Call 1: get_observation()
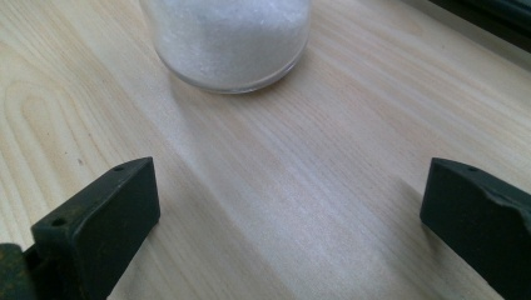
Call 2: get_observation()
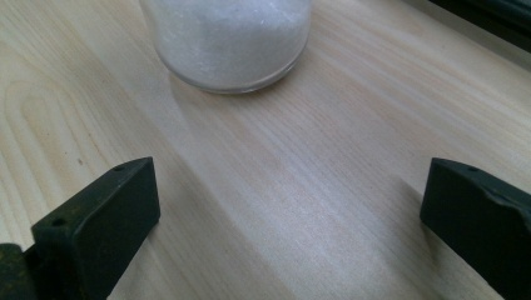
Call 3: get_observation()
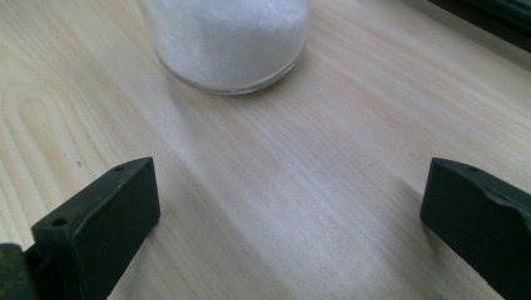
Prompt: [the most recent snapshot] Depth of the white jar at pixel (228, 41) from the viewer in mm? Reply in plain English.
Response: The white jar at pixel (228, 41) has a depth from the camera of 126 millimeters.

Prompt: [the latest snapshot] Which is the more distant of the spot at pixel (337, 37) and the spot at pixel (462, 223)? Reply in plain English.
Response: Ranking the spot at pixel (337, 37) and the spot at pixel (462, 223) by depth, the farther comes out as the spot at pixel (337, 37).

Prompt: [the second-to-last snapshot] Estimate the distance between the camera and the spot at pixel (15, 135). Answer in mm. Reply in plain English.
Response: Along the camera's viewing axis, the spot at pixel (15, 135) is 155 millimeters out.

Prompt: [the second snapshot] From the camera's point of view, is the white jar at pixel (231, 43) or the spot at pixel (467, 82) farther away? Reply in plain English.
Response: Of the pair the spot at pixel (467, 82) and the white jar at pixel (231, 43), the one farther out is the spot at pixel (467, 82).

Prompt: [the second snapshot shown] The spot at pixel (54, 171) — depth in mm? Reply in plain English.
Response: The image puts the spot at pixel (54, 171) at a depth of 144 millimeters.

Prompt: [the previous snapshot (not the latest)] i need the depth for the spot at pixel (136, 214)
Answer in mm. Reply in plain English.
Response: Along the camera's viewing axis, the spot at pixel (136, 214) is 84 millimeters out.

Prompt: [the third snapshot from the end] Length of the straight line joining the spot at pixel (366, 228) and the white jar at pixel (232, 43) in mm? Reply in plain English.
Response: The vector from the spot at pixel (366, 228) to the white jar at pixel (232, 43) has a length of 109 millimeters.

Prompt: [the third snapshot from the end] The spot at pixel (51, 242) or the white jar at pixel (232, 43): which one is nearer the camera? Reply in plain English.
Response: The spot at pixel (51, 242) and the white jar at pixel (232, 43) differ in depth, and the closer of them is the spot at pixel (51, 242).

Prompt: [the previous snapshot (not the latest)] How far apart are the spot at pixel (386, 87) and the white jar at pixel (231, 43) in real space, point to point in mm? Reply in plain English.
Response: The real-world distance between the spot at pixel (386, 87) and the white jar at pixel (231, 43) is approximately 103 millimeters.

